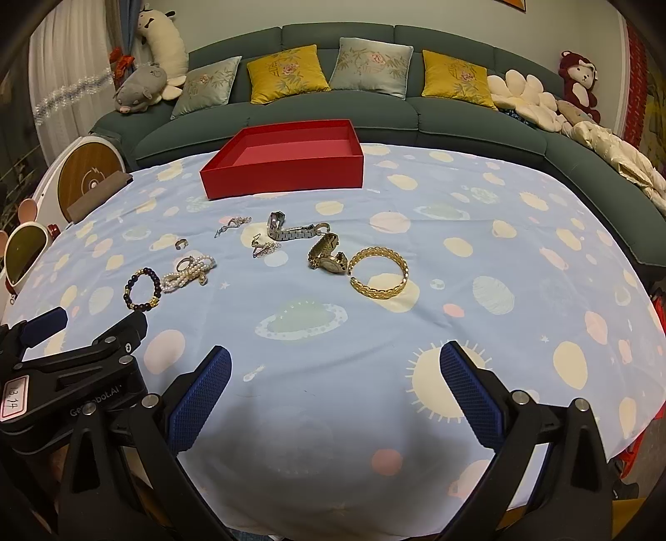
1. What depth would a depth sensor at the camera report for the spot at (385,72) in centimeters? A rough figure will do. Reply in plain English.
The camera sees the spot at (385,72) at a depth of 102 centimeters.
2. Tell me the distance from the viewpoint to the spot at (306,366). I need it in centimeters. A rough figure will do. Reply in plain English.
From where the picture was taken, the spot at (306,366) is about 18 centimeters away.
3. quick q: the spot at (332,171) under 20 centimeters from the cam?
no
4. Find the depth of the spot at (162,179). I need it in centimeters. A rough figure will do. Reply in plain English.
Along the camera's viewing axis, the spot at (162,179) is 45 centimeters out.
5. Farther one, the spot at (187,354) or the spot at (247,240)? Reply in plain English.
Of the spot at (187,354) and the spot at (247,240), the camera is farther from the spot at (247,240).
